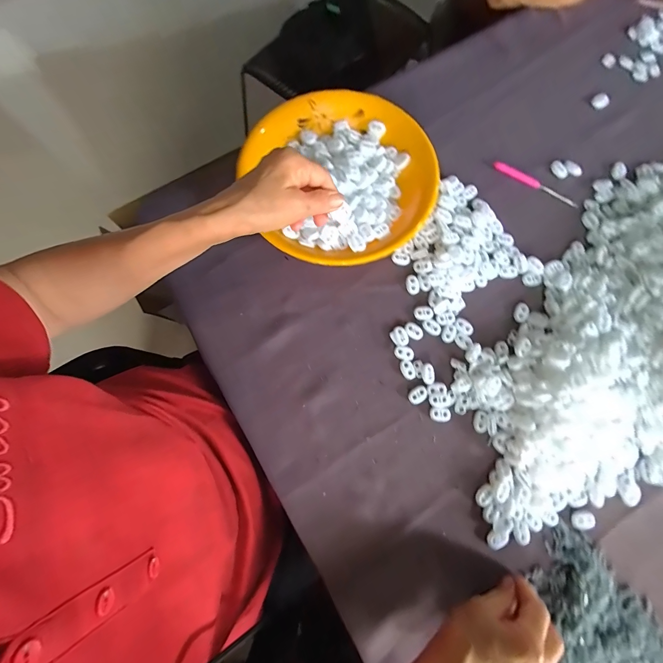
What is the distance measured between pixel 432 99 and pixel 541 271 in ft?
0.96

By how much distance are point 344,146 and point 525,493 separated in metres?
0.47

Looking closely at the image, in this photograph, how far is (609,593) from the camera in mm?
322

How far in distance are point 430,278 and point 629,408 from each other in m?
0.25

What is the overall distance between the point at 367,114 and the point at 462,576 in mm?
559

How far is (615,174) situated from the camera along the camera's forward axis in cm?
45.0

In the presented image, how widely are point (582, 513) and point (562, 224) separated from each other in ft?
1.14

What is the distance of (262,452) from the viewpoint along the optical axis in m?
0.37

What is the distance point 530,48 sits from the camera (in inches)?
20.15

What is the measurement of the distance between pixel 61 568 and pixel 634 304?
55.9 centimetres

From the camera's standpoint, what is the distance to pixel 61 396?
21.7cm

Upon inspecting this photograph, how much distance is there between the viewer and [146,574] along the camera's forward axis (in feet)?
0.75

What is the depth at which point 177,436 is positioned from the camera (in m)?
0.30

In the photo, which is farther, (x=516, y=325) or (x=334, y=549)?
(x=516, y=325)

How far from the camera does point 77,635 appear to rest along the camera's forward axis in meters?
0.18

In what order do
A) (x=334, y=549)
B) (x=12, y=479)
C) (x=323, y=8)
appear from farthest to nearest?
(x=323, y=8), (x=334, y=549), (x=12, y=479)

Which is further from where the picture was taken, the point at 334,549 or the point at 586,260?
the point at 586,260

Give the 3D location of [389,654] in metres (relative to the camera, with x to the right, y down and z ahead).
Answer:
(0.057, 0.322, 0.330)

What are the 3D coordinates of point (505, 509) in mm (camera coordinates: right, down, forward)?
(184, 188, 351)

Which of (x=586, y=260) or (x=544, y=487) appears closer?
(x=544, y=487)

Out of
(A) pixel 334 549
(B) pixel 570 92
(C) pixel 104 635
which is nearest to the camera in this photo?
(C) pixel 104 635

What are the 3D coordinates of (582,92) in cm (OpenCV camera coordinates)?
(37.6, -35.8, 49.5)

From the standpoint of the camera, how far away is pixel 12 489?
0.17m
